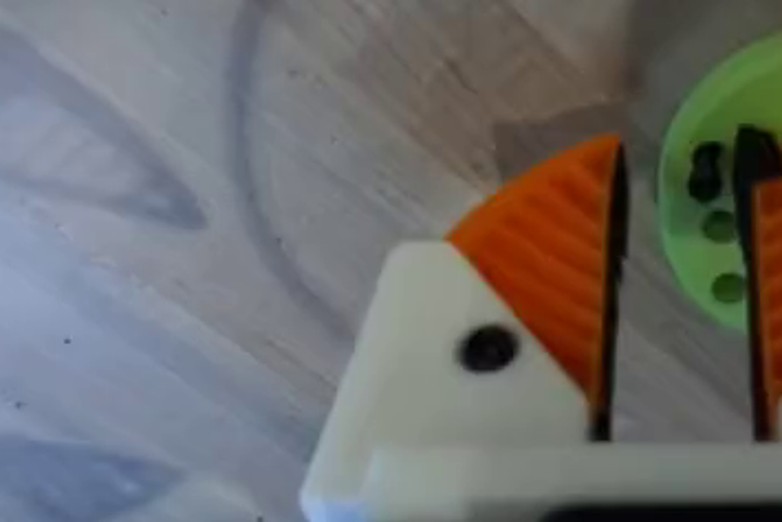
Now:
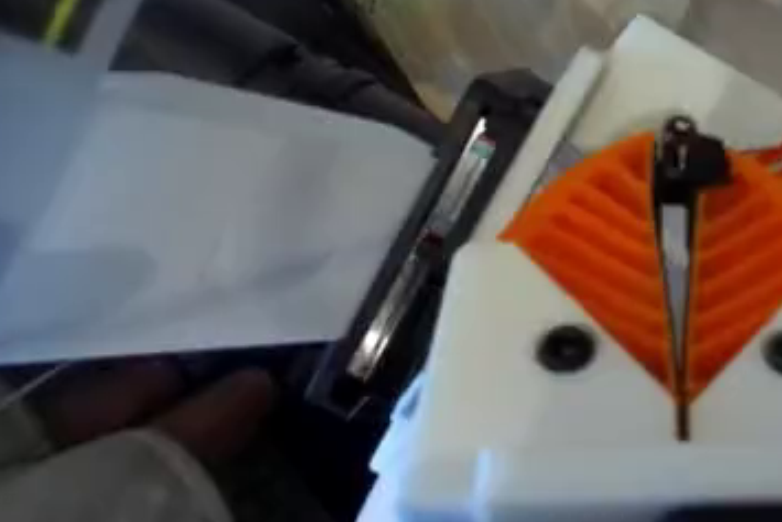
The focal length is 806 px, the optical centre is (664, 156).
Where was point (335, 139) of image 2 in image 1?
out of view
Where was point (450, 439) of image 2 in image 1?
on the gripper
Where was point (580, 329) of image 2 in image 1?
on the gripper
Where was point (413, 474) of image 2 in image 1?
on the gripper
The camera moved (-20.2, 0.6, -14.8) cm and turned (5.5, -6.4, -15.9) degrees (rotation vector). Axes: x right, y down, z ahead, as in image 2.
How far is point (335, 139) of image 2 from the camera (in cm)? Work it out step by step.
Match in image 1: out of view, so can't triangulate
Depth ≈ 18.2 cm
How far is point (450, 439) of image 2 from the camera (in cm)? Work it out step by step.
Match in image 1: it moves with the camera, so can't triangulate
Depth ≈ 11.7 cm
